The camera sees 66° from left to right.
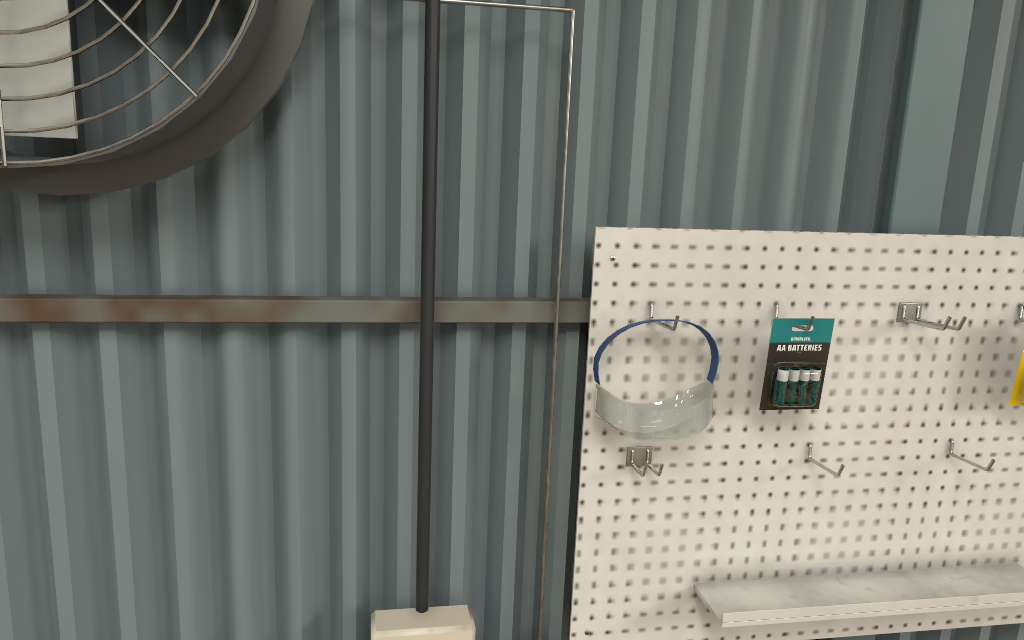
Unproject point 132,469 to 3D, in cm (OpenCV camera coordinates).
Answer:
(-50.6, 19.9, 105.8)

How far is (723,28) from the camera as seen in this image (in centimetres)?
108.5

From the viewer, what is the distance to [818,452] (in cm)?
113.9

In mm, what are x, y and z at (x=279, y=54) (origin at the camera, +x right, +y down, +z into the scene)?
(-266, -303, 906)

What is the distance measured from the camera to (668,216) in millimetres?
1114

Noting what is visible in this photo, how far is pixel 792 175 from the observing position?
3.665 ft

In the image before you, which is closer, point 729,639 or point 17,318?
point 17,318

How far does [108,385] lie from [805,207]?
990 mm

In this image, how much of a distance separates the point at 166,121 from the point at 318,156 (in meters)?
0.261

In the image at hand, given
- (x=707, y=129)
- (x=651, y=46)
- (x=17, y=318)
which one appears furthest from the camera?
(x=707, y=129)

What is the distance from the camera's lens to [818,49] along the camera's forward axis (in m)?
1.117

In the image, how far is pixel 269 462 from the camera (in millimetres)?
1107

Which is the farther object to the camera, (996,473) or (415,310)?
(996,473)

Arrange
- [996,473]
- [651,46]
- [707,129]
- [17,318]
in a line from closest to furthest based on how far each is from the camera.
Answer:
[17,318]
[651,46]
[707,129]
[996,473]

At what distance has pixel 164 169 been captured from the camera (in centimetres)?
91.3

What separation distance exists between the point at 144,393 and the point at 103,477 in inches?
4.91

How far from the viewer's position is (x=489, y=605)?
120.6 cm

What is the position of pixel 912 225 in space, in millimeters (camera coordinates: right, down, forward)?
(561, -132, 1111)

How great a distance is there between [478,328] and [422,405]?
14.3 centimetres

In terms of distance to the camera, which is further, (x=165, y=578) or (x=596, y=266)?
(x=165, y=578)

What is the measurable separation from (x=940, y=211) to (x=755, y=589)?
0.596 m

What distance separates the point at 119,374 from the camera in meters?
1.019

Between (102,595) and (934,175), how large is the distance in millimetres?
1296
